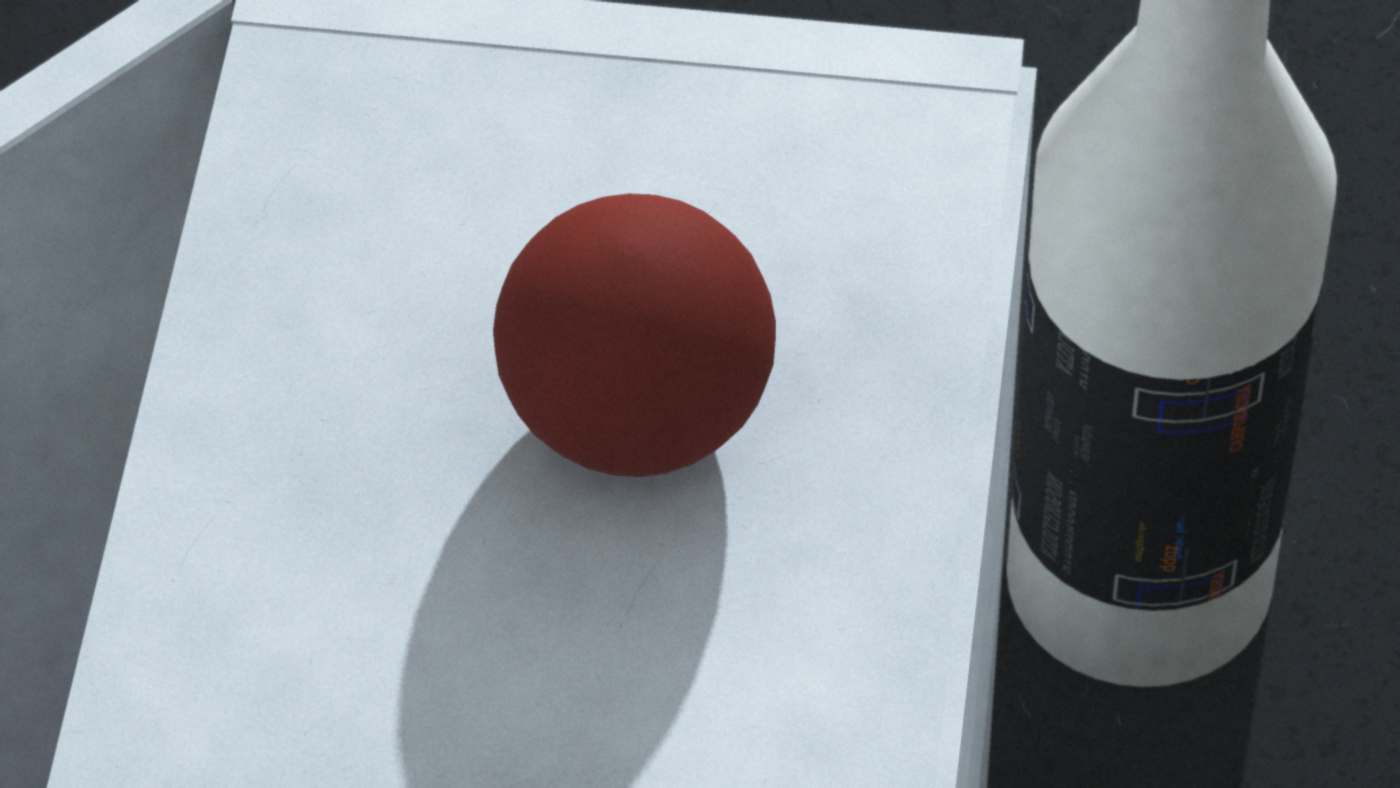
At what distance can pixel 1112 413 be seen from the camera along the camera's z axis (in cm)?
117.7

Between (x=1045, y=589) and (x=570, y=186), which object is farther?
(x=1045, y=589)

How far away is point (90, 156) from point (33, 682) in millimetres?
178

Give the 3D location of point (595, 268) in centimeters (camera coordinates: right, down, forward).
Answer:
(-2.0, -2.4, 88.8)

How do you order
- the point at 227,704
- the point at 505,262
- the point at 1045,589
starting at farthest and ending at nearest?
the point at 1045,589
the point at 505,262
the point at 227,704

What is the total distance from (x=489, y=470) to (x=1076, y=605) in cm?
36.3

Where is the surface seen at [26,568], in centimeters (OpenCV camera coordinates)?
(-16.1, 4.2, 109.1)

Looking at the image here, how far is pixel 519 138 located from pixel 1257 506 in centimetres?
32.0

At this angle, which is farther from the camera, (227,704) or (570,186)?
(570,186)

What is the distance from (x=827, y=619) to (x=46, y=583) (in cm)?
26.8

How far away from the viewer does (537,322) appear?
89.1cm

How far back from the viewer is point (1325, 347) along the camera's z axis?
134.6 centimetres

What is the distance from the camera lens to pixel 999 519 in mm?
1059

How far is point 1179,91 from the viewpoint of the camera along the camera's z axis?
1.099 metres

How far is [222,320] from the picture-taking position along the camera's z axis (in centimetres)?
95.1

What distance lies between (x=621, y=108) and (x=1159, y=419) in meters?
0.243

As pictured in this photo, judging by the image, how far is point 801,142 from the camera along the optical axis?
0.976m

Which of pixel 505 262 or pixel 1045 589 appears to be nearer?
pixel 505 262

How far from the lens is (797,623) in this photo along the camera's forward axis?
2.972 ft

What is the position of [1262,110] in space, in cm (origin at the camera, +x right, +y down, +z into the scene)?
(13.7, -6.9, 110.7)

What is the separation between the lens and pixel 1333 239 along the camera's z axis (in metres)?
1.369

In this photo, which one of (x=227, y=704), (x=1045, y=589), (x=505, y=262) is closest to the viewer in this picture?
(x=227, y=704)

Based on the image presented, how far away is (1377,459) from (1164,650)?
0.104 metres
